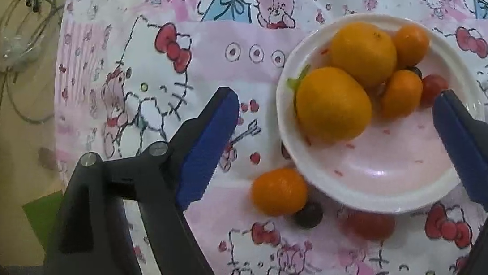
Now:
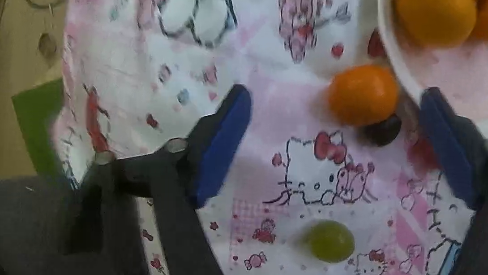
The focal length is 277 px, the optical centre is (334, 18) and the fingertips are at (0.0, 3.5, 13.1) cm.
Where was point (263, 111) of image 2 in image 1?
[205, 211]
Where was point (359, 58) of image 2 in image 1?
[274, 162]
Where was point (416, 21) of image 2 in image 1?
[311, 125]
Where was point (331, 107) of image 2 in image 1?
[257, 204]
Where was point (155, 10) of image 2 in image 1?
[115, 144]
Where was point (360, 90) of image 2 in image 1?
[275, 189]
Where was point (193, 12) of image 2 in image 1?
[139, 144]
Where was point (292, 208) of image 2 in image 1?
out of view
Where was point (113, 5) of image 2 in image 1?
[86, 138]
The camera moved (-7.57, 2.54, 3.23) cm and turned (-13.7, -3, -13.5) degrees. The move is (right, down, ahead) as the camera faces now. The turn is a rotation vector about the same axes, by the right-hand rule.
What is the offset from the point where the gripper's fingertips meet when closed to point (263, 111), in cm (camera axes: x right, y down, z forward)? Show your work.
In image 1: (205, 211)
Lens distortion: too large to triangulate
Estimated depth ~ 16.2 cm
Right of the camera ~ -4.5 cm
Down from the camera ~ 5.8 cm
From the fingertips = (right, down, depth) - fingertips = (-4.5, 5.8, 16.2) - (0.0, 3.5, 13.1) = (-4.5, 2.3, 3.1) cm
Between the fingers? no
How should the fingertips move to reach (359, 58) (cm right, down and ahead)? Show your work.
In image 1: (274, 162)
Lens distortion: too large to triangulate
Estimated depth ~ 19.4 cm
Right of the camera = (x - centre x) * depth / focal length = (359 - 334) * 19.4 / 277 = 1.8 cm
Down from the camera = (y - centre y) * depth / focal length = (58 - 18) * 19.4 / 277 = 2.8 cm
From the fingertips = (right, down, depth) - fingertips = (1.8, 2.8, 19.4) - (0.0, 3.5, 13.1) = (1.8, -0.7, 6.3) cm
Between the fingers? no
